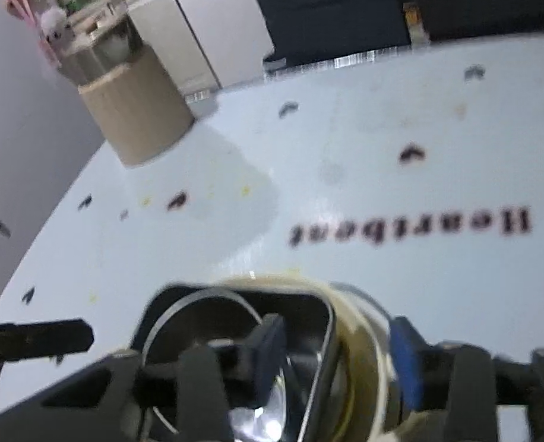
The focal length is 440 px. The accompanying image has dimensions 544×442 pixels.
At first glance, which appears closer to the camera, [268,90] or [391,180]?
[391,180]

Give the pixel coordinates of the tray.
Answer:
[303,306]

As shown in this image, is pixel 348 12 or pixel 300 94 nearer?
pixel 300 94

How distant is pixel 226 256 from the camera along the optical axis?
1.377 ft

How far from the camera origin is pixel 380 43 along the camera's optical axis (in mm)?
955

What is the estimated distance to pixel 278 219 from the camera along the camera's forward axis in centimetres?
42.6

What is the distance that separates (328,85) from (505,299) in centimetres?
40.3

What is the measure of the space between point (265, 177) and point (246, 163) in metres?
0.047

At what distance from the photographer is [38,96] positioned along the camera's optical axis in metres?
1.169

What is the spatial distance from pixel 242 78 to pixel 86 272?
2.236 metres

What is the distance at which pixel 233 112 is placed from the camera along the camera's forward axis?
0.638 m

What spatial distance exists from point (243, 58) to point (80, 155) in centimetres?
140.6

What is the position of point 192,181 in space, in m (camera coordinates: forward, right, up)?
(0.545, -0.100, 0.049)

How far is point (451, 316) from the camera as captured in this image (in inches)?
11.01

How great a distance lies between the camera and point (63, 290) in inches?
19.89

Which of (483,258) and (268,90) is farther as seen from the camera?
(268,90)

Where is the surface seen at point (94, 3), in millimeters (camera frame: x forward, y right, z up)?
(2477, -1213, 1395)

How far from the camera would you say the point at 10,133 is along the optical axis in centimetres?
108.7

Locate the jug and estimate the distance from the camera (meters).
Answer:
(134,113), 0.626 meters
